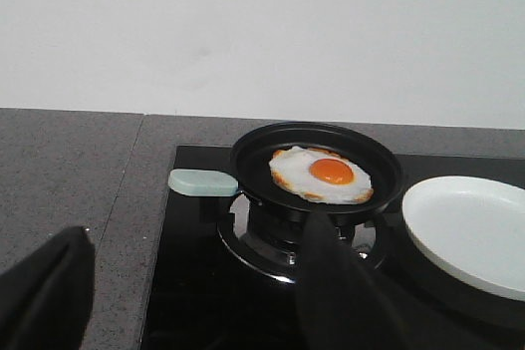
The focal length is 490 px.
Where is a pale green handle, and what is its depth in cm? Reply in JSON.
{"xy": [184, 181], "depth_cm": 39.3}
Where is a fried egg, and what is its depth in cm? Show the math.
Position in the image: (313, 174)
Edges: (271, 171), (369, 180)
Size in pixels = √((369 − 271)² + (180 − 171)²) = 98 px
Real size ≈ 9.5 cm
Depth = focal length × real size ÷ size in pixels = 490 × 9.5 ÷ 98 = 47.5 cm
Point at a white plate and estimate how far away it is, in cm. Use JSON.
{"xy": [463, 221], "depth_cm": 53.4}
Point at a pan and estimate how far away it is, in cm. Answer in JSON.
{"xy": [251, 154], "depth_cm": 51.6}
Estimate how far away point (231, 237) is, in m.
0.49
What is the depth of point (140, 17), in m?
0.69
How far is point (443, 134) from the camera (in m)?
0.73
